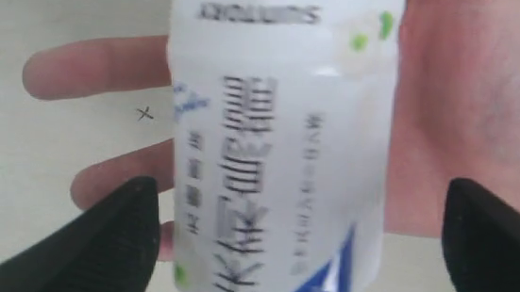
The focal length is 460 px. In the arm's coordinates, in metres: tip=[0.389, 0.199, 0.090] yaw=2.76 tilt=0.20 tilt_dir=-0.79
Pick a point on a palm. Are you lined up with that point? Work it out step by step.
Palm: at (472, 91)
Going straight down, the gripper lands at: (306, 213)
Error right in the picture: about 0.041 m
Error up in the picture: about 0.029 m
Picture right, in the arm's axes = (cos(yaw), sin(yaw)) = (cos(2.76), sin(2.76)) = (-0.928, 0.372)
Picture up, in the arm's axes = (-sin(yaw), cos(yaw)) = (-0.372, -0.928)
Move = error right * picture right + error up * picture up = 0.041 * (-0.928, 0.372) + 0.029 * (-0.372, -0.928) = (-0.049, -0.012) m
Target = tip + move = (0.389, 0.199) + (-0.049, -0.012) = (0.340, 0.187) m
Distance to move = sqrt((-0.049)^2 + (-0.012)^2) = 0.050 m
Lined up (within 0.02 m)? 0.050 >= 0.02, so no
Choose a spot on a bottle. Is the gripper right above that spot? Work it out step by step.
Bottle: at (284, 111)
Going straight down, the gripper lands at: (306, 213)
Error right in the picture: about -0.002 m
Error up in the picture: about 0.035 m
Picture right, in the arm's axes = (cos(yaw), sin(yaw)) = (cos(2.76), sin(2.76)) = (-0.928, 0.372)
Picture up, in the arm's axes = (-sin(yaw), cos(yaw)) = (-0.372, -0.928)
Move = error right * picture right + error up * picture up = -0.002 * (-0.928, 0.372) + 0.035 * (-0.372, -0.928) = (-0.011, -0.033) m
Target = tip + move = (0.389, 0.199) + (-0.011, -0.033) = (0.378, 0.166) m
Distance to move = sqrt((-0.011)^2 + (-0.033)^2) = 0.035 m
Lined up (within 0.02 m)? 0.035 >= 0.02, so no
